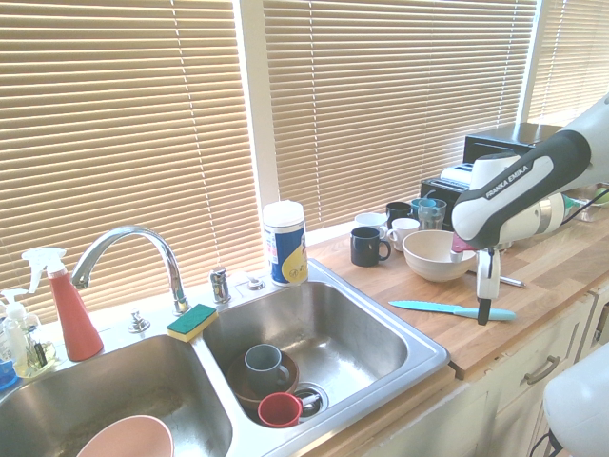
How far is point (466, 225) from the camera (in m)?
0.60
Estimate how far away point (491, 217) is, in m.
0.56
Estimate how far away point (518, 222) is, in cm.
58.5
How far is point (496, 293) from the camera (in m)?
0.69
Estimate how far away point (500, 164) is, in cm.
65.4
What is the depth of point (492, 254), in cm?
67.6
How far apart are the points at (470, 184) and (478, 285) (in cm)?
18.9
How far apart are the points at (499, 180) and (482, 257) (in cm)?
21.2
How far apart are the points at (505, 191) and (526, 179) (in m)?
0.04
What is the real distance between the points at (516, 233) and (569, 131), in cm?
19.5
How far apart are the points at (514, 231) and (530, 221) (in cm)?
2.9
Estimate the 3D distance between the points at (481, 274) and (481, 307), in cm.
10.6
